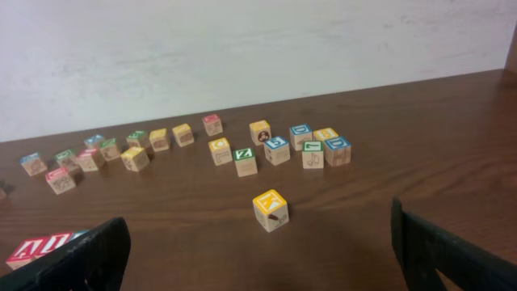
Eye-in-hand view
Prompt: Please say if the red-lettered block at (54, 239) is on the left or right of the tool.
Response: left

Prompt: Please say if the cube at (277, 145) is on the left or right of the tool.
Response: right

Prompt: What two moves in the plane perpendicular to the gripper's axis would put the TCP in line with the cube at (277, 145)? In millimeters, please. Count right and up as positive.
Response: [30, -95]

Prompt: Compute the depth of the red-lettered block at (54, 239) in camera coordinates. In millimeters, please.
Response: 300

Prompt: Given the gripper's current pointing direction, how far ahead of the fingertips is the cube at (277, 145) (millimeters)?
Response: 290

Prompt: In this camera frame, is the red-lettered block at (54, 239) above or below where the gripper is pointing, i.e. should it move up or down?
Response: down

